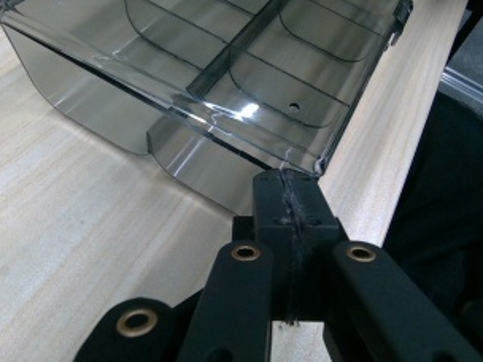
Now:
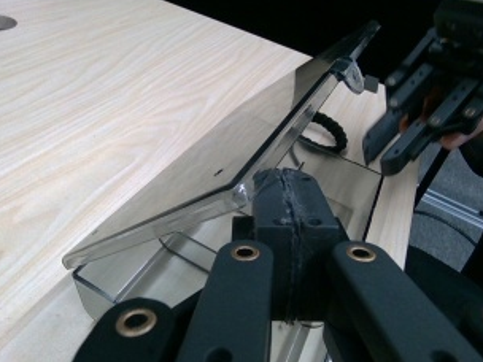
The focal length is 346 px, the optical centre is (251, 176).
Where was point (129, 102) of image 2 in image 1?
out of view
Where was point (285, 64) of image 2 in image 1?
out of view
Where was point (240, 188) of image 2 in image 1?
moved
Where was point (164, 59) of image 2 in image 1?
out of view
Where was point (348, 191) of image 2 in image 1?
[379, 1]
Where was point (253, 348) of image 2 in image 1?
on the gripper
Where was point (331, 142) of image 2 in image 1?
out of view
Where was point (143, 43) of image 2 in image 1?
out of view
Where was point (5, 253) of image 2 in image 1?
out of view
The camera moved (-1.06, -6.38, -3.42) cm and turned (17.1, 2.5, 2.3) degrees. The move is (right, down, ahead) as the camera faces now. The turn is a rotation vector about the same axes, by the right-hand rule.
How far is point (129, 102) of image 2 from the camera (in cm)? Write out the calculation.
In image 1: out of view, so can't triangulate
Depth by eye ~ 34.7 cm
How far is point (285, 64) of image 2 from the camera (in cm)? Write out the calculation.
In image 1: out of view, so can't triangulate
Depth by eye ~ 47.9 cm
